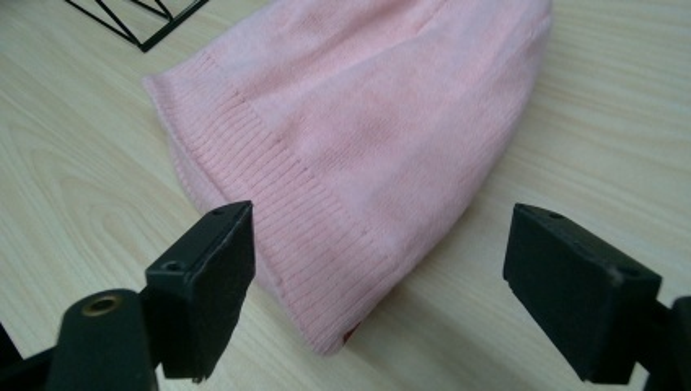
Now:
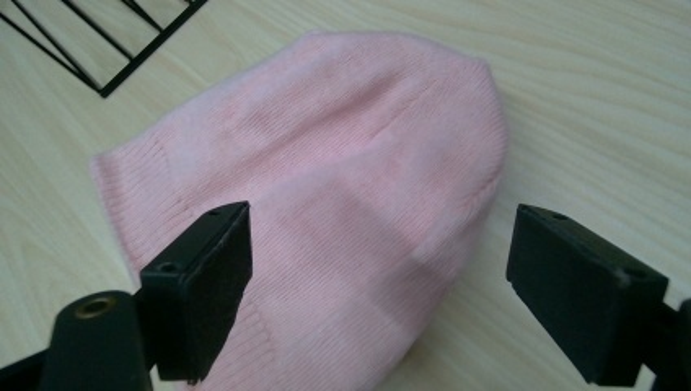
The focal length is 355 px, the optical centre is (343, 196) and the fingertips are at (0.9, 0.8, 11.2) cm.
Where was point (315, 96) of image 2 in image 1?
out of view
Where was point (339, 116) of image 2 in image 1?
[385, 16]
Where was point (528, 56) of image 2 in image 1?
out of view
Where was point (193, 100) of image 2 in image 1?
[244, 19]
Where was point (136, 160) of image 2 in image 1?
[188, 75]
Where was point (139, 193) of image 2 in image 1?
[193, 97]
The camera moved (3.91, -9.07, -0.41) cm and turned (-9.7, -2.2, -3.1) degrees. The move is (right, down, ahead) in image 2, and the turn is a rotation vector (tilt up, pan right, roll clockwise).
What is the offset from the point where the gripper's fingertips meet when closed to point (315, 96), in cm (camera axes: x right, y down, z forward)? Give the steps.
In image 1: out of view, so can't triangulate
Depth by eye ≈ 17.9 cm
Right of the camera = (x − centre x) × depth / focal length = (315 − 343) × 17.9 / 355 = -1.4 cm
Down from the camera = (y − centre y) × depth / focal length = (96 − 196) × 17.9 / 355 = -5.0 cm
Offset = (right, down, depth) − fingertips = (-1.4, -5.0, 17.9) − (0.9, 0.8, 11.2) = (-2.3, -5.8, 6.7) cm
Between the fingers? no
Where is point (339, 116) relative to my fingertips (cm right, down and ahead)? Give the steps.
In image 1: (385, 16)
Lens distortion: small
With the camera's turn undone = (385, 16) rotated by (9.7, 2.2, 3.1) degrees = (417, -66)
Disparity in y = -66 − 116 = -182 px
Pixels from centre = -66 − 196 = -262 px
Depth = (focal length × move down − pixels from centre × move ahead) / disparity = (355 × (-9.07) − (-262) × (-0.41)) / (-182) = (-3219.85 − 107.42) / (-182) = -3327.27 / (-182) = 18.3 cm
Right of the camera = (x − centre x) × depth / focal length = (339 − 343) × 18.3 / 355 = -0.2 cm
Down from the camera = (y − centre y) × depth / focal length = (116 − 196) × 18.3 / 355 = -4.1 cm
Offset = (right, down, depth) − fingertips = (-0.2, -4.1, 18.3) − (0.9, 0.8, 11.2) = (-1.1, -4.9, 7.1) cm
Between the fingers? no
